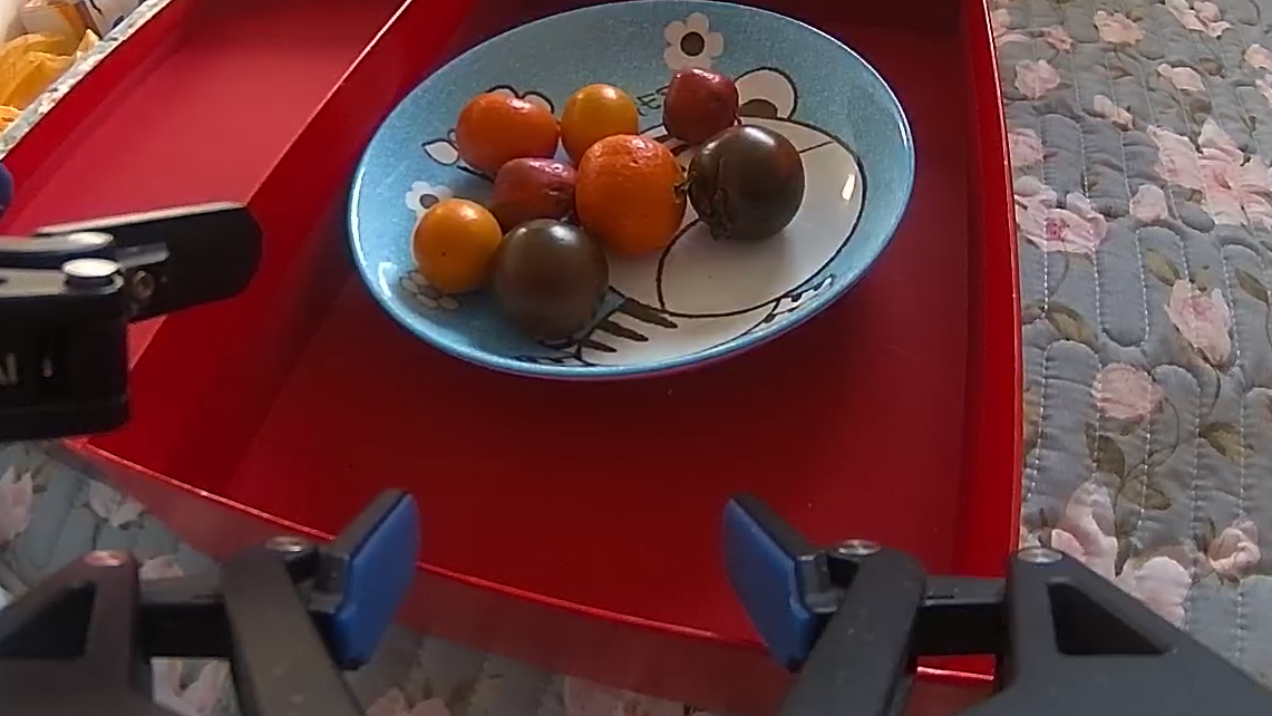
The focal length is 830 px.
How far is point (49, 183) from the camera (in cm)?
41.3
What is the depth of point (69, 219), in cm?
38.5
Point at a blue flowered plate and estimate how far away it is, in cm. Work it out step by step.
Location: (683, 305)
Endpoints: (354, 250), (908, 127)
Span in pixels = √((908 − 354)² + (250 − 127)²) = 567 px
True span ≈ 20.0 cm
Distance from the camera = focal length × true span / span in pixels = 830 × 20.0 / 567 = 29.3 cm
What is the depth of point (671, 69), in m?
0.35
